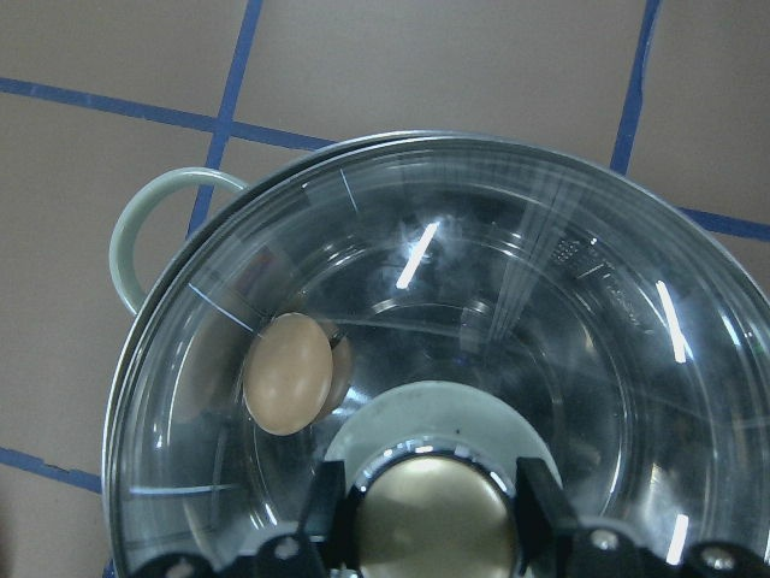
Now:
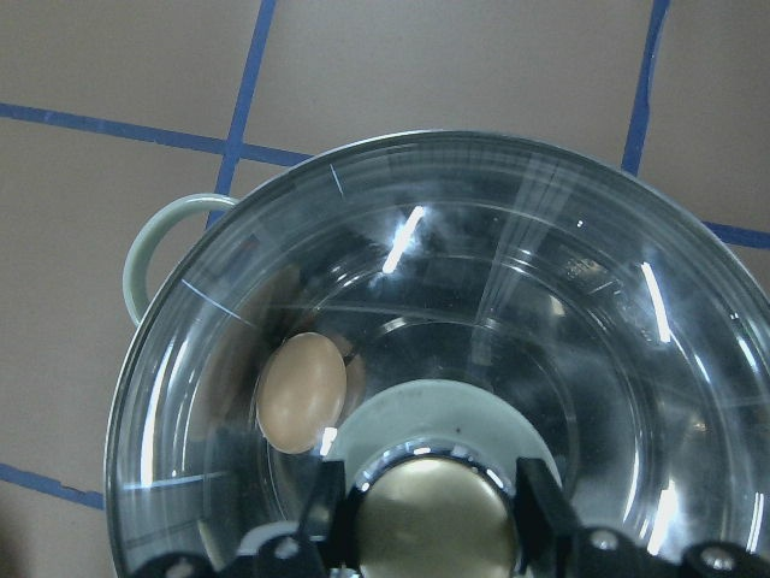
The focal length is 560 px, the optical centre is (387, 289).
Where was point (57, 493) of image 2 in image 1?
[39, 471]
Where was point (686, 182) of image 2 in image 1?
[677, 171]
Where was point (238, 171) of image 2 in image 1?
[229, 149]
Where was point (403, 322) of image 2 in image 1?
[393, 304]
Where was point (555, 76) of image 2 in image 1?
[550, 61]
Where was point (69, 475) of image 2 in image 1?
[51, 453]
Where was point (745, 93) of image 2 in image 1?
[738, 83]
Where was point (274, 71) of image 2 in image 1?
[266, 48]
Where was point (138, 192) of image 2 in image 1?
[125, 168]
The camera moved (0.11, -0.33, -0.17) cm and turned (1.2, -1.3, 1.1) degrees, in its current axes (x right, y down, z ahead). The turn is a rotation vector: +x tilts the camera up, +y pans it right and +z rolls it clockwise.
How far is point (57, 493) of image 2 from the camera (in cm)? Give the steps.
Same point in image 1: (39, 471)
Lens distortion: small
Without the rotation = (39, 471) rotated by (-1.2, 1.3, -1.1) degrees = (58, 488)
Shift in y = 488 − 493 = -5 px, too small to triangulate
Depth by eye ≈ 35.7 cm
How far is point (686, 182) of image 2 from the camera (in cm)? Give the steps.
Same point in image 1: (677, 171)
Lens distortion: small
Without the rotation = (677, 171) rotated by (-1.2, 1.3, -1.1) degrees = (690, 176)
Shift in y = 176 − 182 = -6 px, too small to triangulate
Depth by eye ≈ 32.2 cm
